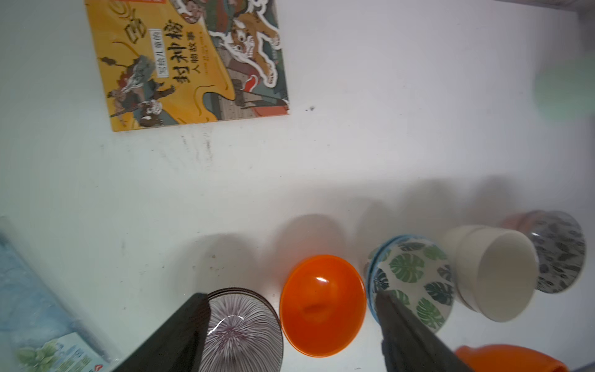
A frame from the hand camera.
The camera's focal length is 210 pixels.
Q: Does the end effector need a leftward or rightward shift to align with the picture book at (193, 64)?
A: left
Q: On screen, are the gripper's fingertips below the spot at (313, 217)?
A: yes
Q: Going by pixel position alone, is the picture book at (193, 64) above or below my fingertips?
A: above
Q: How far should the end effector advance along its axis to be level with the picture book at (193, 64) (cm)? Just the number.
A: 25.4
